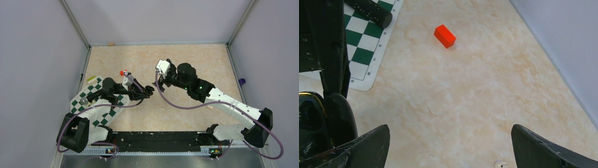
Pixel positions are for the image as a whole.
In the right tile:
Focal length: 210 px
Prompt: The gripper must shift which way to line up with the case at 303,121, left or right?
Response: left

